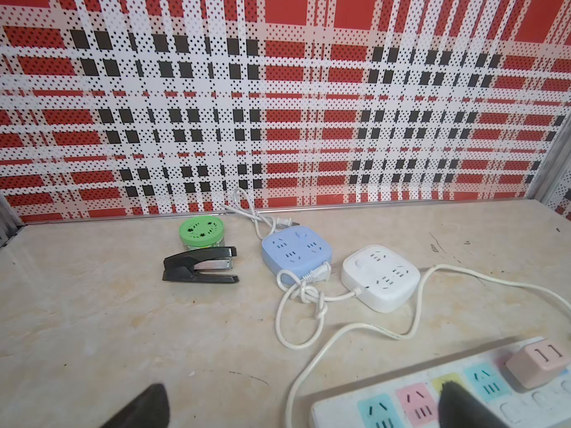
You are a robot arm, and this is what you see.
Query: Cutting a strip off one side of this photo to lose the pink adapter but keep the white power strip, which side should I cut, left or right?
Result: right
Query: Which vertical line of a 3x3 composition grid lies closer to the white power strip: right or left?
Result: right
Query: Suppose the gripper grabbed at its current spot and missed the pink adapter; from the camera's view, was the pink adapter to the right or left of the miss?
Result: right
